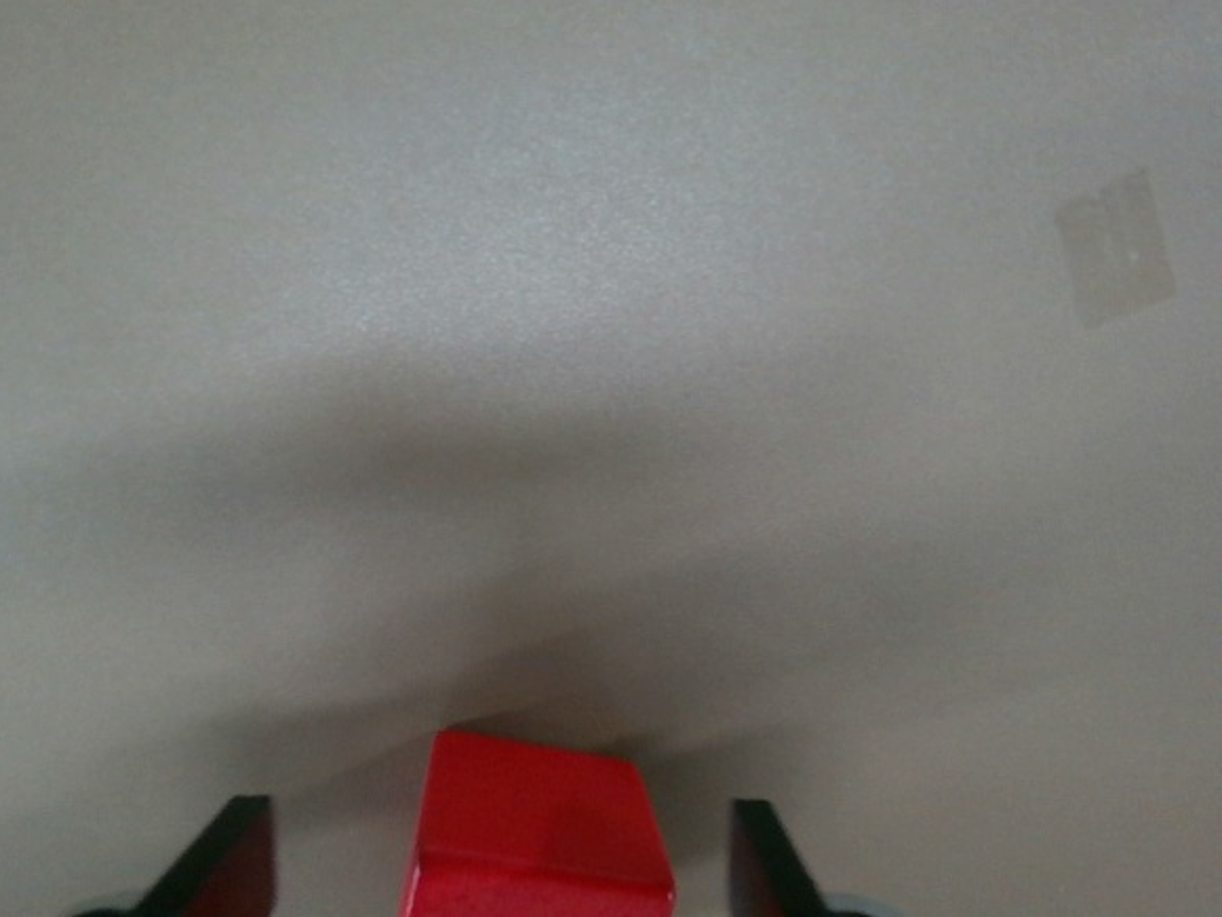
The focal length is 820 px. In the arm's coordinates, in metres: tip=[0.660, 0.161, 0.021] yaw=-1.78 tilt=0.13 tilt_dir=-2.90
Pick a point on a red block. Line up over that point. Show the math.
Red block: pixel (534, 875)
Going straight down, the gripper lands at: (503, 821)
Offset right in the image ~ 0.005 m
Offset up in the image ~ 0.000 m
Image right, in the arm's axes = (cos(yaw), sin(yaw)) = (cos(-1.78), sin(-1.78)) = (-0.208, -0.978)
Image up, in the arm's axes = (-sin(yaw), cos(yaw)) = (0.978, -0.208)
Move = offset right * image right + offset up * image up = 0.005 * (-0.208, -0.978) + 0.000 * (0.978, -0.208) = (-0.001, -0.005) m
Target = tip + move = (0.660, 0.161) + (-0.001, -0.005) = (0.659, 0.156) m
Distance to move = sqrt((-0.001)**2 + (-0.005)**2) = 0.005 m
Lined up before the move (within 0.02 m)? 0.005 < 0.02, so yes
